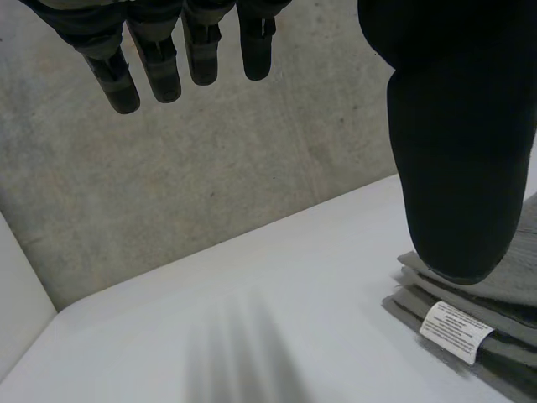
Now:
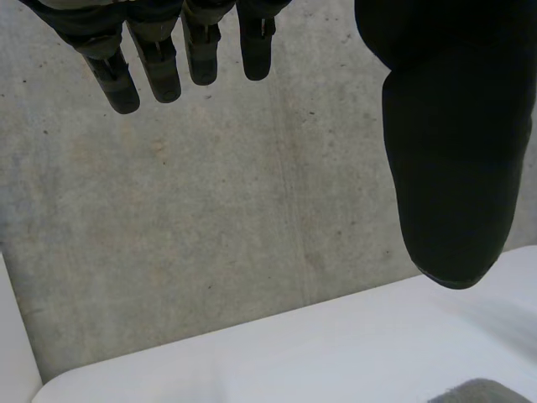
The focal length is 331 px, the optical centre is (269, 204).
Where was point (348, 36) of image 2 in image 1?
out of view
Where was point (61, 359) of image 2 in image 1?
[72, 288]
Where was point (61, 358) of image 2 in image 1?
[71, 286]
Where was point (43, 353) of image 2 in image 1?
[51, 284]
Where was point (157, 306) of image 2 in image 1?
[160, 221]
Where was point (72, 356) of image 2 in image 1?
[82, 283]
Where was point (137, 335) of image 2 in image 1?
[145, 254]
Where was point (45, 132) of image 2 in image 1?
out of view
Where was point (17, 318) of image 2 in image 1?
[15, 247]
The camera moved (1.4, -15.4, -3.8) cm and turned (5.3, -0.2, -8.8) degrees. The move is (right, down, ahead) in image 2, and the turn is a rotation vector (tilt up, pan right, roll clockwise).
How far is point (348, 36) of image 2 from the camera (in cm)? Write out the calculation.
In image 1: out of view, so can't triangulate
Estimated depth: about 70.5 cm
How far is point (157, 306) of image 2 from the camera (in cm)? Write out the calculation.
In image 1: (160, 221)
Lens distortion: small
With the camera's turn undone = (160, 221) rotated by (-5.3, 0.2, 8.8) degrees = (157, 235)
Shift in y = 235 - 306 = -71 px
Pixels from centre = 235 - 204 = 31 px
Depth = (focal length * move down - pixels from centre * move ahead) / shift = (331 * (-15.4) - 31 * (-3.8)) / (-71) = (-5097.4 - (-117.8)) / (-71) = -4979.6 / (-71) = 70.1 cm
